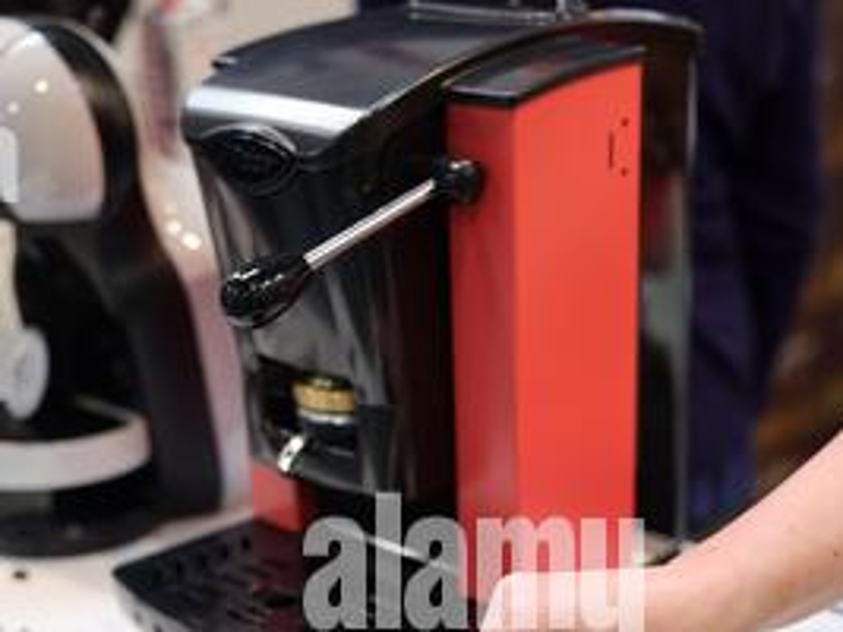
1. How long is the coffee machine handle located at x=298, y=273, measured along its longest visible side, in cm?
13.1cm
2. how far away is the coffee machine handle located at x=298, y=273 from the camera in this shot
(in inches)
47.1in
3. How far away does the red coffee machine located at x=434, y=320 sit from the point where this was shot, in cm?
128.4cm
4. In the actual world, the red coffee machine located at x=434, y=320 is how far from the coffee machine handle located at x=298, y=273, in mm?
106mm
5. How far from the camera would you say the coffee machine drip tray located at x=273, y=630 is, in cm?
131.3cm
